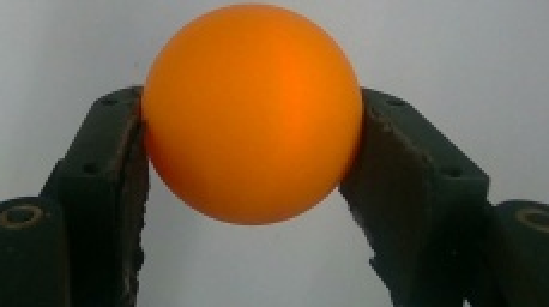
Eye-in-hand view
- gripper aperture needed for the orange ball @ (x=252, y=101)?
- About 3.4 centimetres.
